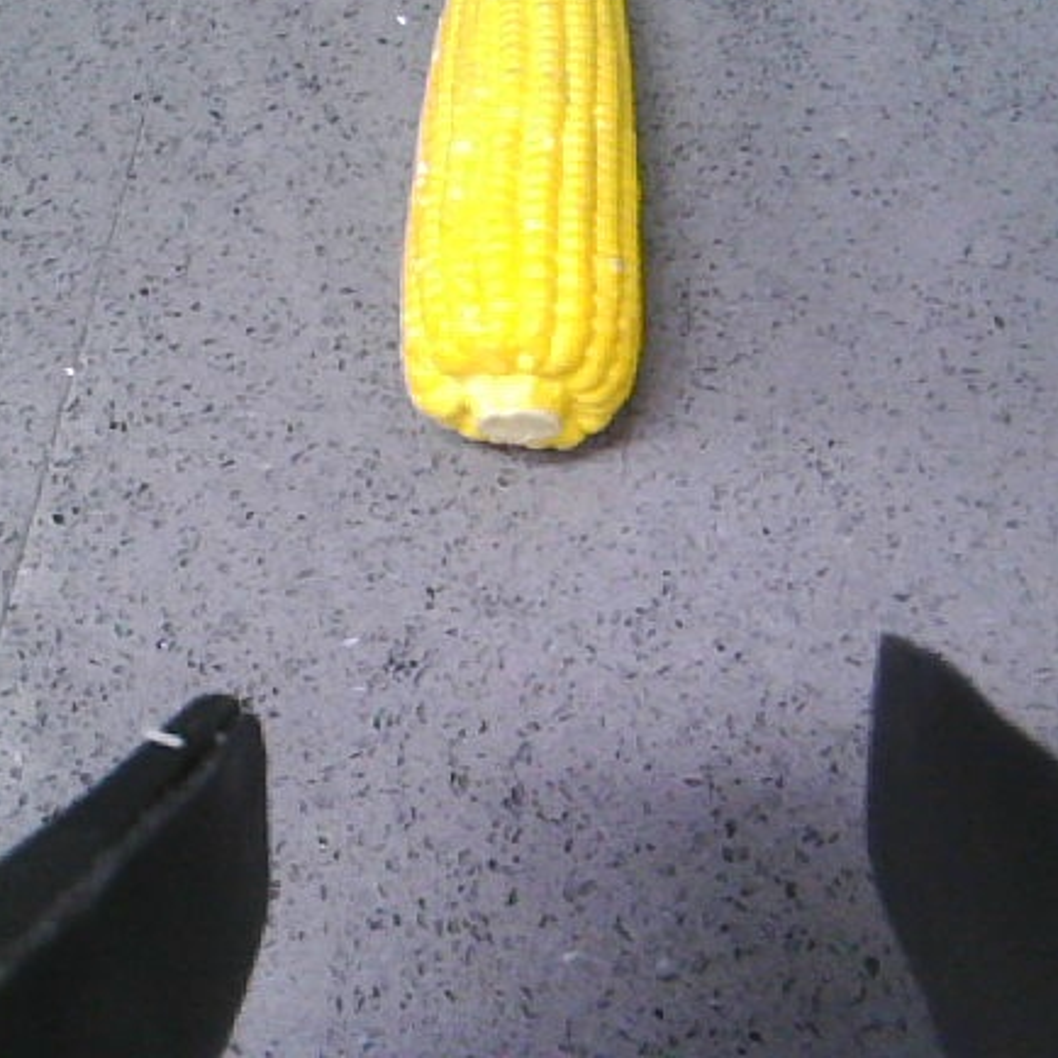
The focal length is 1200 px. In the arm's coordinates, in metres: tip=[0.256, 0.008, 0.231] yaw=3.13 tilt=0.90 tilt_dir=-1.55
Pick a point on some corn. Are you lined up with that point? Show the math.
Corn: pixel (522, 291)
Going straight down, the gripper lands at: (609, 960)
Gap right in the picture ~ -0.011 m
Gap up in the picture ~ 0.117 m
Picture right, in the arm's axes = (cos(yaw), sin(yaw)) = (cos(3.13), sin(3.13)) = (-1.000, 0.012)
Picture up, in the arm's axes = (-sin(yaw), cos(yaw)) = (-0.012, -1.000)
Move = gap right * picture right + gap up * picture up = -0.011 * (-1.000, 0.012) + 0.117 * (-0.012, -1.000) = (0.010, -0.117) m
Goal = tip + move = (0.256, 0.008) + (0.010, -0.117) = (0.266, -0.109) m
Length of the move = sqrt(0.010**2 + (-0.117)**2) = 0.117 m
Lined up (within 0.02 m)? 0.117 >= 0.02, so no
